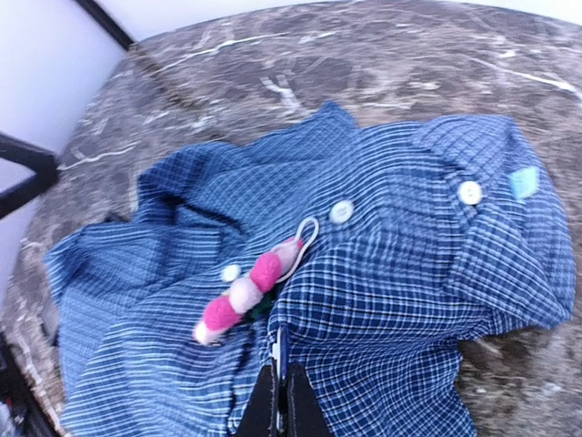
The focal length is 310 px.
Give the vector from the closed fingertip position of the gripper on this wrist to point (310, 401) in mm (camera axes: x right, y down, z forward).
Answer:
(7, -6, -23)

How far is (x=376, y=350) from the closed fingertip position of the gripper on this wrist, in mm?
62

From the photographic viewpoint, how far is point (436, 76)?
0.856 ft

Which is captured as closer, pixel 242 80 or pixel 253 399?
pixel 253 399

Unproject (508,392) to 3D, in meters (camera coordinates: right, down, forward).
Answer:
(0.153, 0.118, 0.150)

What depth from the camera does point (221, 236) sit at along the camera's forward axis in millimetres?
253

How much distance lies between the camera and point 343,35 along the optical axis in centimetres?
33.1

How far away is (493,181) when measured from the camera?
147 mm

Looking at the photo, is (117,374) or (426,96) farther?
(426,96)

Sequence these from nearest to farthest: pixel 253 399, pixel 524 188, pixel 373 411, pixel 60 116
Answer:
1. pixel 253 399
2. pixel 373 411
3. pixel 524 188
4. pixel 60 116

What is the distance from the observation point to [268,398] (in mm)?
71

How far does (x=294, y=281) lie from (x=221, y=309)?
0.033 metres

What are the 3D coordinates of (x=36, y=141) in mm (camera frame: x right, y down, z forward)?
(-530, -167, 511)

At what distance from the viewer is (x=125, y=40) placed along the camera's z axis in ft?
1.987

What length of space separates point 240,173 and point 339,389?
18.8cm

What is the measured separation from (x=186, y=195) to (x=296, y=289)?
191mm

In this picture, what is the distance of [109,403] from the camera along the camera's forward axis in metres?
0.147

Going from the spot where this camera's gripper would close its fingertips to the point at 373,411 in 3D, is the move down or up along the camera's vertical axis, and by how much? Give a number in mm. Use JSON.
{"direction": "down", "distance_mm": 44}

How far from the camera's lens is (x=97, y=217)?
38.2 cm

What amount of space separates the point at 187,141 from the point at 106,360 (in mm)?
269

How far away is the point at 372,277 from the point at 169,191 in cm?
21.5

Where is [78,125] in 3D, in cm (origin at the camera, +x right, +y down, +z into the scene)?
(-43.6, -20.1, 54.5)

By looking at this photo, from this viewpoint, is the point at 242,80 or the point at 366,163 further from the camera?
the point at 242,80

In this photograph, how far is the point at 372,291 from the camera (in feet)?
0.432

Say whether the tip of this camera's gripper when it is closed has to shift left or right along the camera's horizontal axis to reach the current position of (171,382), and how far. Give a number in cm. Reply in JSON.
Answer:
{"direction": "left", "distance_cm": 5.8}

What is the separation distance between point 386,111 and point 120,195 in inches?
13.34

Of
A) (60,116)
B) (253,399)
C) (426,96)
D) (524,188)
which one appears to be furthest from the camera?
(60,116)
